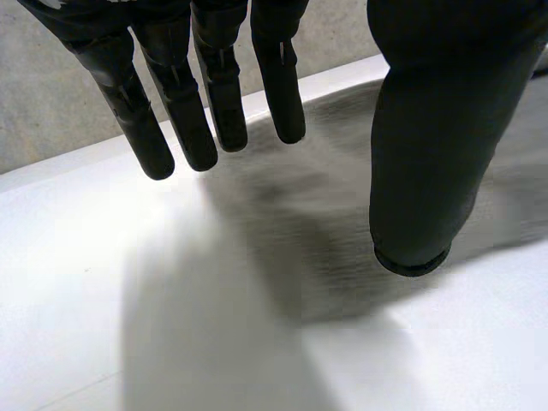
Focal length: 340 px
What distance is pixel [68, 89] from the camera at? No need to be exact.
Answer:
roughly 22 in
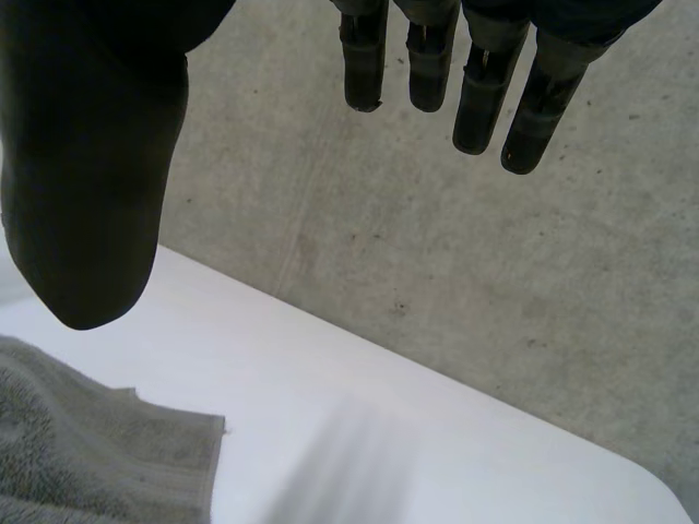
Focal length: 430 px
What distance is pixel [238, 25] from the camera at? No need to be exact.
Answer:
roughly 27 in
